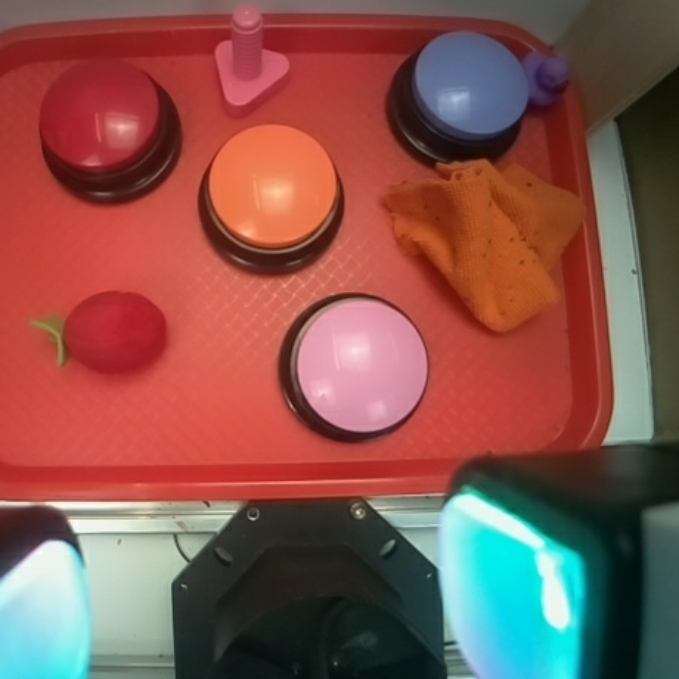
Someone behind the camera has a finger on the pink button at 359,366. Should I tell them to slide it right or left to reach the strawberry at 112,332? Left.
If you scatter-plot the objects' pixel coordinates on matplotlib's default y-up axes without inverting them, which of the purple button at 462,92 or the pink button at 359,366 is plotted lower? The purple button.
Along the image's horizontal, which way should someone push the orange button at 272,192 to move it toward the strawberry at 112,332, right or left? Left.
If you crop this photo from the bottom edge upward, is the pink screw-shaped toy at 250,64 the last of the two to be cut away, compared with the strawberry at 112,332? Yes.
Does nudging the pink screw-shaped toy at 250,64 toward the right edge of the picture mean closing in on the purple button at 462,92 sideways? Yes.
